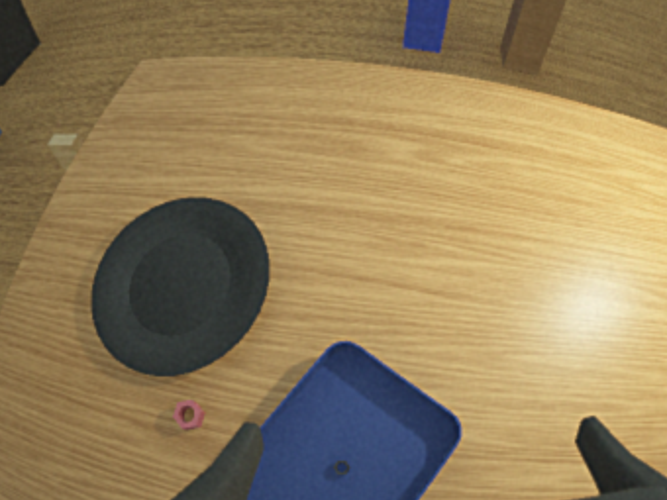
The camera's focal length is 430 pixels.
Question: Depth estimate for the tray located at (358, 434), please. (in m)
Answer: Its depth is about 0.36 meters.

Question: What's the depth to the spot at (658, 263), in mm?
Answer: About 438 millimeters.

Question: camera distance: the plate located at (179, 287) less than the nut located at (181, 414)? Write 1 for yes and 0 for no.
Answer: 0

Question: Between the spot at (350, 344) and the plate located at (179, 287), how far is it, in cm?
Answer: Straight line: 20 centimeters.

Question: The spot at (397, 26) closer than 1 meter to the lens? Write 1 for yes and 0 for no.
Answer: 0

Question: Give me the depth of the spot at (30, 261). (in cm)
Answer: It's 48 centimeters away.

